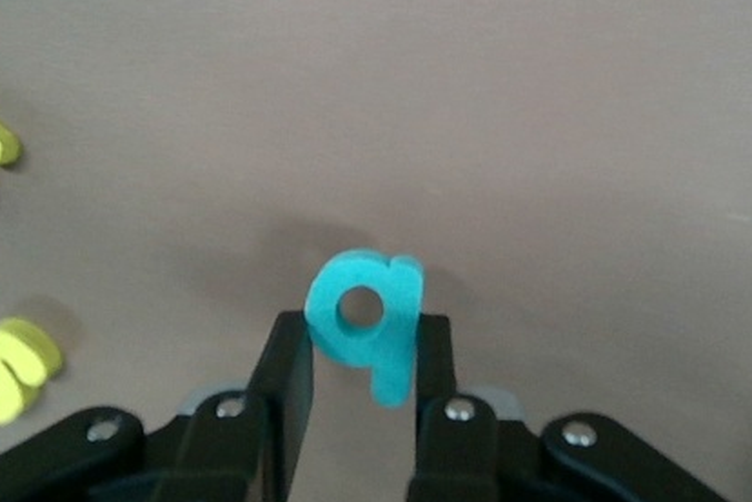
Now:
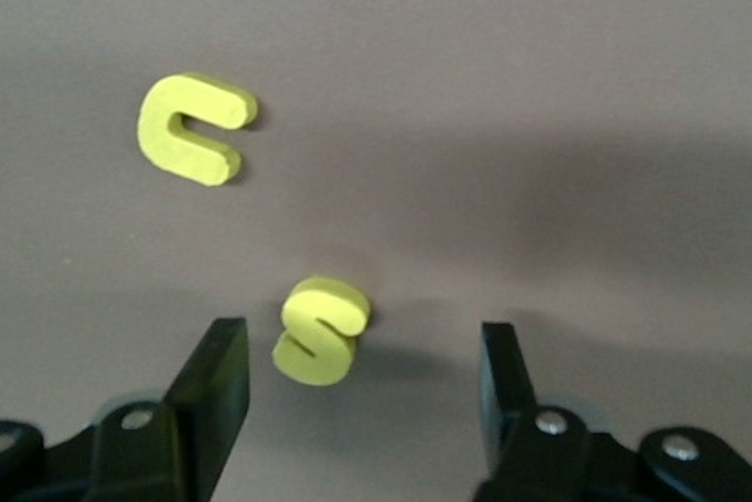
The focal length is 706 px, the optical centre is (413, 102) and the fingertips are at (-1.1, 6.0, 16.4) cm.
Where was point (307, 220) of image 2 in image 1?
[28, 264]
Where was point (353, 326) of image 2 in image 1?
[31, 376]
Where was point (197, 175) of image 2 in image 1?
out of view
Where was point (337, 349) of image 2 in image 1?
[11, 392]
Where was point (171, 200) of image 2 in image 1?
out of view
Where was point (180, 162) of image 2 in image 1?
out of view
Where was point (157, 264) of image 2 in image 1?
out of view
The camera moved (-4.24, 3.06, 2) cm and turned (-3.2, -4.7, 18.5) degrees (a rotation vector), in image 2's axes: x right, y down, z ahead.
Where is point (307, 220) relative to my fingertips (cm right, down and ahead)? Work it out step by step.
Same point in image 1: (28, 264)
Lens distortion: small
Without the rotation = (28, 264) rotated by (3.2, 4.7, -18.5) degrees = (165, 317)
Shift in x = 165 - 307 = -142 px
Pixels from centre = 165 - 413 = -248 px
Depth = (focal length * move right - pixels from centre * move ahead) / shift = (706 * (-4.24) - (-248) * 2) / (-142) = (-2993.44 - (-496)) / (-142) = -2497.44 / (-142) = 17.6 cm
Right of the camera = (x - centre x) * depth / focal length = (307 - 413) * 17.6 / 706 = -2.6 cm
Down from the camera = (y - centre y) * depth / focal length = (220 - 102) * 17.6 / 706 = 2.9 cm
Offset = (right, down, depth) - fingertips = (-2.6, 2.9, 17.6) - (-1.1, 6.0, 16.4) = (-1.5, -3.1, 1.2) cm
Between the fingers? no
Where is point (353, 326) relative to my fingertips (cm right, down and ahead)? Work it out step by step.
Same point in image 1: (31, 376)
Lens distortion: small
Without the rotation = (31, 376) rotated by (3.2, 4.7, -18.5) degrees = (202, 415)
Shift in x = 202 - 353 = -151 px
Pixels from centre = 202 - 413 = -211 px
Depth = (focal length * move right - pixels from centre * move ahead) / shift = (706 * (-4.24) - (-211) * 2) / (-151) = (-2993.44 - (-422)) / (-151) = -2571.44 / (-151) = 17.0 cm
Right of the camera = (x - centre x) * depth / focal length = (353 - 413) * 17.0 / 706 = -1.4 cm
Down from the camera = (y - centre y) * depth / focal length = (326 - 102) * 17.0 / 706 = 5.4 cm
Offset = (right, down, depth) - fingertips = (-1.4, 5.4, 17.0) - (-1.1, 6.0, 16.4) = (-0.3, -0.6, 0.6) cm
Between the fingers? maybe
